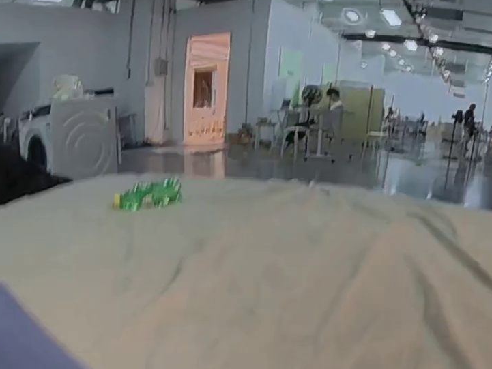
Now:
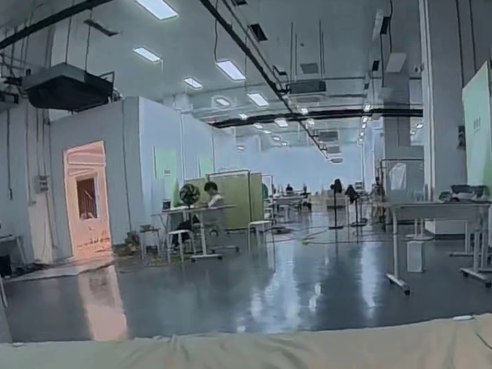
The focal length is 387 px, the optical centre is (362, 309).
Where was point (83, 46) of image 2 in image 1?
out of view
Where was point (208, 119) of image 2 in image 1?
[336, 29]
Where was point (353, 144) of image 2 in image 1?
[479, 83]
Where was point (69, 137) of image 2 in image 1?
[195, 27]
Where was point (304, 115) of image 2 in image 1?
[434, 43]
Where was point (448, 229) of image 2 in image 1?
out of view
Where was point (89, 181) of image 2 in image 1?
[207, 73]
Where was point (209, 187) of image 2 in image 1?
[332, 92]
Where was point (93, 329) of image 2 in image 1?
hidden
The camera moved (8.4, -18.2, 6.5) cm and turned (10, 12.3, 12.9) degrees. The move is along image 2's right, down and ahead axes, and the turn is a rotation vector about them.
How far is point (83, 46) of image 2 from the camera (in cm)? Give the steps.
Same point in image 1: out of view, so can't triangulate
Estimated depth ≈ 456.8 cm
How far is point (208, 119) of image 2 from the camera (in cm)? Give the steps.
Same point in image 1: (336, 29)
Lens distortion: too large to triangulate
Estimated depth ≈ 673.0 cm
